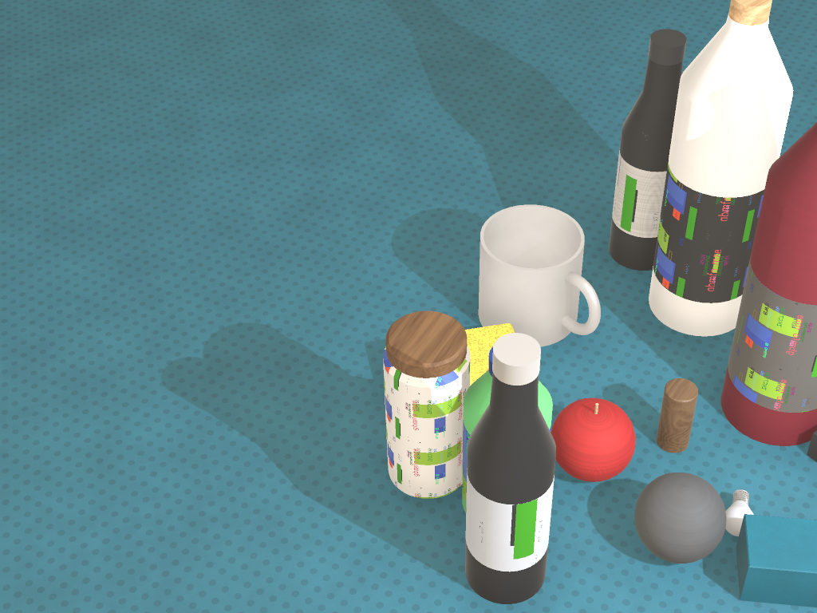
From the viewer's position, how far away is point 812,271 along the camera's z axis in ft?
3.03

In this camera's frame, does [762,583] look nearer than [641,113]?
Yes

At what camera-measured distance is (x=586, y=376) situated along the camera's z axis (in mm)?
1109

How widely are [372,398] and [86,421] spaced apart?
24.2 centimetres

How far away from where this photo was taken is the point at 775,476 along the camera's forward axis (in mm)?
1024

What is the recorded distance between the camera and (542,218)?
1.15 metres

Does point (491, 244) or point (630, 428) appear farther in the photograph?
point (491, 244)

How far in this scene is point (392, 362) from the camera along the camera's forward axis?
92.6cm

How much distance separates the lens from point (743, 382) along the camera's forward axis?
40.44 inches

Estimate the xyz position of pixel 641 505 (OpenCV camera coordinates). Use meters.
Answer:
(0.171, 0.146, 0.944)

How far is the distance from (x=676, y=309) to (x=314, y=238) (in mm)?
356

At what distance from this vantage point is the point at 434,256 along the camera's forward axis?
123.1cm

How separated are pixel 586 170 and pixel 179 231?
41.9 centimetres

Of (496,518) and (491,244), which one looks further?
(491,244)

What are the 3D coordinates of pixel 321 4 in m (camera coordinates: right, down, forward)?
(-0.108, -0.373, 1.590)

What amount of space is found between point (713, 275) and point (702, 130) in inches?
5.69

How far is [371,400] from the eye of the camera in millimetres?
1093

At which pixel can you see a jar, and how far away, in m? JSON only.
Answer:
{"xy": [425, 402], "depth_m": 0.932}

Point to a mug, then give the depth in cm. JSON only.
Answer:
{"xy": [534, 290], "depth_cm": 109.1}
